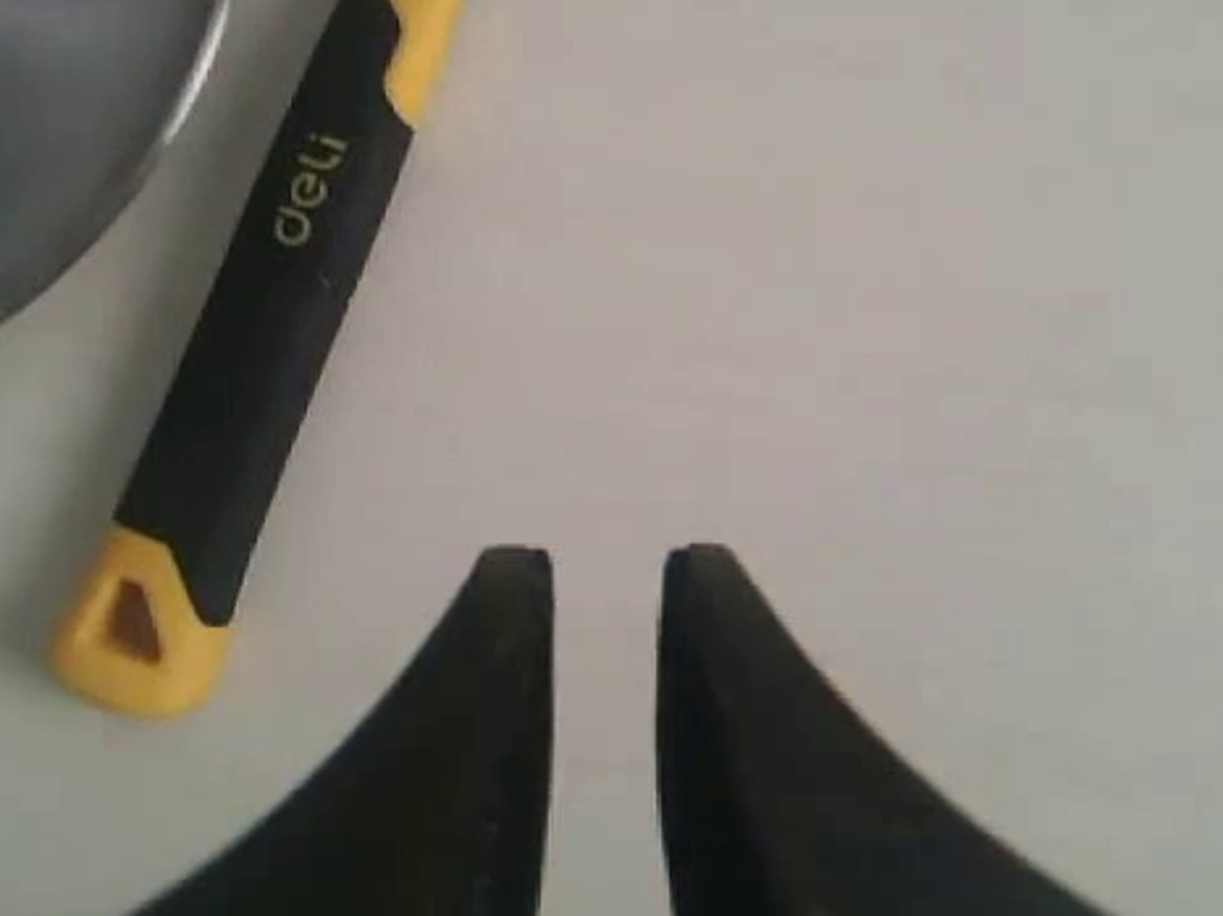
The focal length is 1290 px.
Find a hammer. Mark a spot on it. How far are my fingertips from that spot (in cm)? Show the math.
Where the fingertips would meet: pixel (597, 626), depth ≈ 12.0 cm
Hammer: pixel (143, 636), depth ≈ 28.2 cm
Ahead = object depth − fingertip depth = 28.2 − 12.0 = 16.2 cm
Right of the fingertips ≈ -9.9 cm
Down from the fingertips ≈ 4.5 cm
Total distance = √(ahead² + right² + down²) = √(16.2² + (-9.9)² + 4.5²) = 19.5 cm
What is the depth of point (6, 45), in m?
0.319
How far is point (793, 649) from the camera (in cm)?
9.5
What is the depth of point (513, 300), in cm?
31.0
